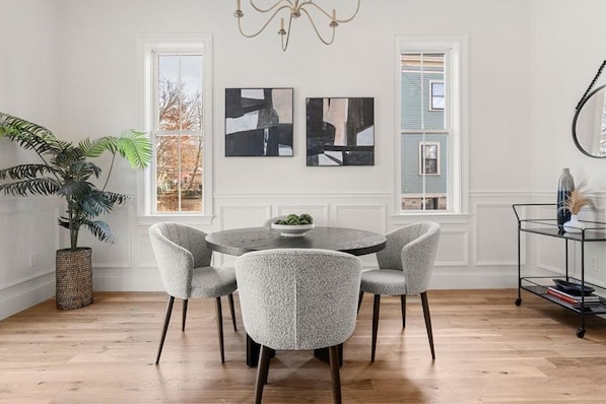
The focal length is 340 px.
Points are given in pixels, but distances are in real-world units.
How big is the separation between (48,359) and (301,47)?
3.34 meters

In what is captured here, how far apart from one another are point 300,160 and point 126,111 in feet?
6.21

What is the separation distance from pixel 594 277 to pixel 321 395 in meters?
2.59

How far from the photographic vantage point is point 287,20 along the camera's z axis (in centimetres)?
359

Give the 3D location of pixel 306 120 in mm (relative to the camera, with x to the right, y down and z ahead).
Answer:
(34, -853, 3547)

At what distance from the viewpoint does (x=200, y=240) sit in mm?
2643

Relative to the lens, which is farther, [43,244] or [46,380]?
[43,244]

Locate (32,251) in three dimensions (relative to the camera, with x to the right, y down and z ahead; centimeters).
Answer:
(-251, 46, 321)

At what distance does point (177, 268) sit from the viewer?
206cm

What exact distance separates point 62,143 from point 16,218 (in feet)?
2.55

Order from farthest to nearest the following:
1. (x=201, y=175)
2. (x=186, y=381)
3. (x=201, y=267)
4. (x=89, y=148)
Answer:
1. (x=201, y=175)
2. (x=89, y=148)
3. (x=201, y=267)
4. (x=186, y=381)

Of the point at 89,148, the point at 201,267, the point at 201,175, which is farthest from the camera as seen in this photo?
the point at 201,175

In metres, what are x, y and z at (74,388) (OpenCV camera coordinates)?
(-1.24, 1.01, 1.88)

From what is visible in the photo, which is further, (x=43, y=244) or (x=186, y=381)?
(x=43, y=244)

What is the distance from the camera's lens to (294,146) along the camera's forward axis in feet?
11.7

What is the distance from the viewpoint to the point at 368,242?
6.54 ft

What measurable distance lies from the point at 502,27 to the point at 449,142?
1307 millimetres

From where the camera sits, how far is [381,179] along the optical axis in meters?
3.58

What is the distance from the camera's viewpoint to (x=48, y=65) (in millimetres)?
3408

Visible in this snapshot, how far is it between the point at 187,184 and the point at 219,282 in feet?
6.15

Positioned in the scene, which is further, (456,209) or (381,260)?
(456,209)

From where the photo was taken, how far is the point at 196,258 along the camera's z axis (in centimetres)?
262

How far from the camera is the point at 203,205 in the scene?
361 centimetres
